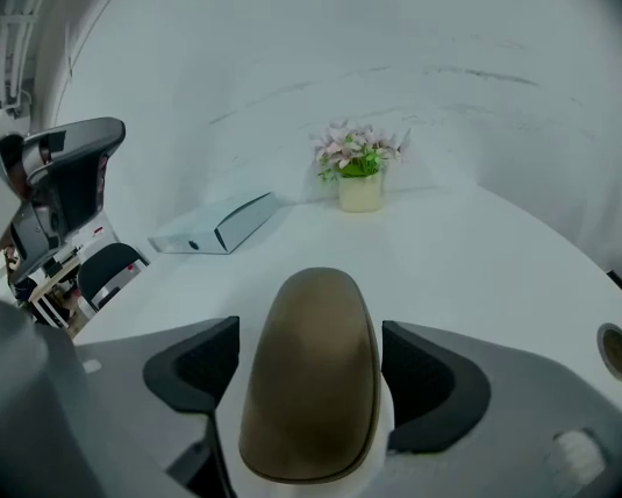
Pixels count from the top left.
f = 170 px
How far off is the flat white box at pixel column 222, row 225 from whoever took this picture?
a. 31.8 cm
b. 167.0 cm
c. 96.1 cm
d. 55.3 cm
a
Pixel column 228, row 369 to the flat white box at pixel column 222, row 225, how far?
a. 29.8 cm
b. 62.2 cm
a
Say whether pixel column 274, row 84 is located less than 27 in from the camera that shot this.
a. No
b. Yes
b
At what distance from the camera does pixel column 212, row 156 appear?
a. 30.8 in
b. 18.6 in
b
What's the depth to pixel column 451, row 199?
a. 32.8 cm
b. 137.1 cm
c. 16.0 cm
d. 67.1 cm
a
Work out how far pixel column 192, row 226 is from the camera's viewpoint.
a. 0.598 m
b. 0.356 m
b
